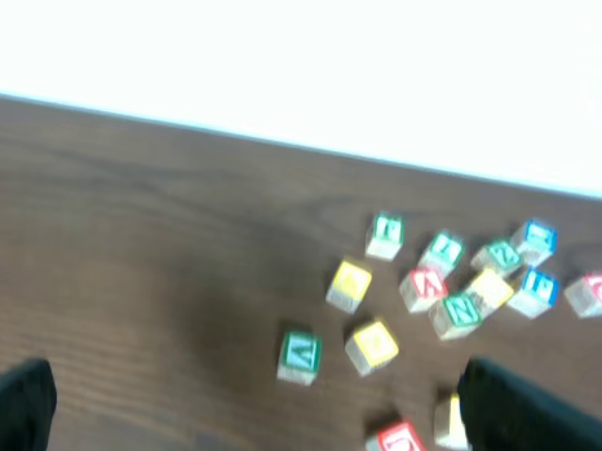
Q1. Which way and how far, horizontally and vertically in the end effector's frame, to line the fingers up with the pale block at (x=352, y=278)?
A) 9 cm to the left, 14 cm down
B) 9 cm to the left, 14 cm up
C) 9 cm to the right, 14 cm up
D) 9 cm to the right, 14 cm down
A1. D

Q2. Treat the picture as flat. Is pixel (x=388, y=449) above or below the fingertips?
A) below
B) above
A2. A

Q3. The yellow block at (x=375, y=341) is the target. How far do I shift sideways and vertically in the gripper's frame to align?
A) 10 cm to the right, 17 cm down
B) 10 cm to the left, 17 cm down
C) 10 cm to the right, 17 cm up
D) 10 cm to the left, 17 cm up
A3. A

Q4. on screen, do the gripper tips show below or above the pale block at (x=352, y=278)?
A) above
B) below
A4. B

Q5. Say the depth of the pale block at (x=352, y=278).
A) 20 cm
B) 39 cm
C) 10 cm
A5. B

